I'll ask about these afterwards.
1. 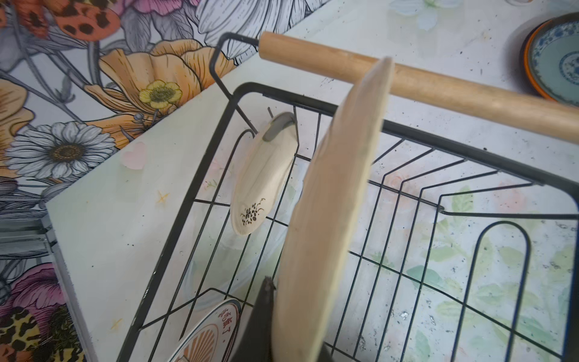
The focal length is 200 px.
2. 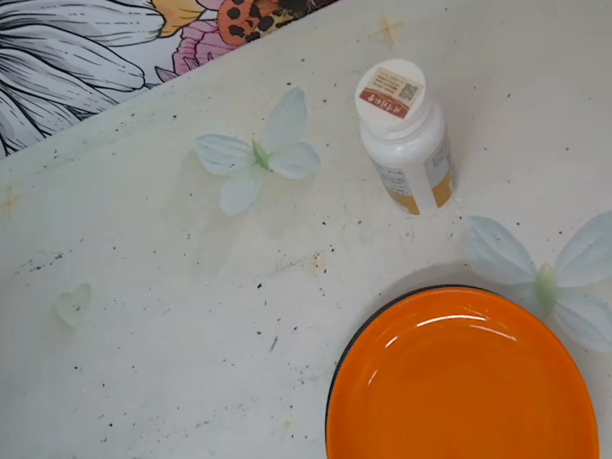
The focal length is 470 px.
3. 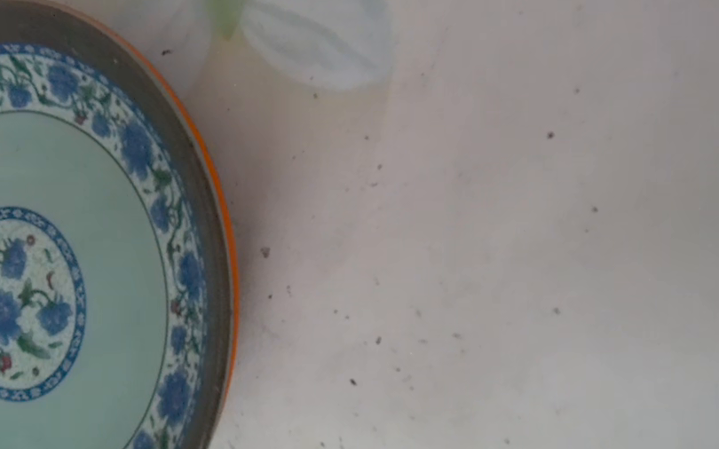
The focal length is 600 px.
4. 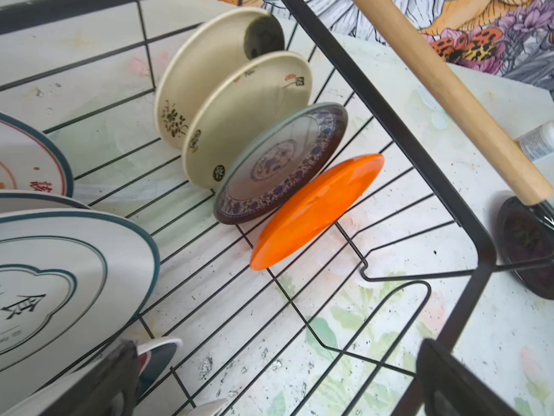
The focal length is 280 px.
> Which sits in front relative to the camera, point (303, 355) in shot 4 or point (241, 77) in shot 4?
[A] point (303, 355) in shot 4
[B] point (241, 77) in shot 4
B
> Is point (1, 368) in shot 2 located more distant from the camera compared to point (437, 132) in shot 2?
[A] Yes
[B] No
A
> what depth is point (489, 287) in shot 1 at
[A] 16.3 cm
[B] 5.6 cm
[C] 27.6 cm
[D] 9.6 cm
C
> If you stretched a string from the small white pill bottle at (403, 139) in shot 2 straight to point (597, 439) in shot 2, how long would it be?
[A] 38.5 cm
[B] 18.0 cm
B
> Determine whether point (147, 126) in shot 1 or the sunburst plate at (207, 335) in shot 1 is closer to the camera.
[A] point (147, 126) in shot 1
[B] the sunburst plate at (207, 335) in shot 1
B
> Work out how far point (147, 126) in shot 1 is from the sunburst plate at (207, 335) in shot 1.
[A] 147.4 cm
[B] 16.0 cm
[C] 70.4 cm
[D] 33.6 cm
D
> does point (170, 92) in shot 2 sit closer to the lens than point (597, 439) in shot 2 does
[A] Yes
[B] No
B
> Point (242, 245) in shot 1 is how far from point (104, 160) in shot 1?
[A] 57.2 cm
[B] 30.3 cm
B
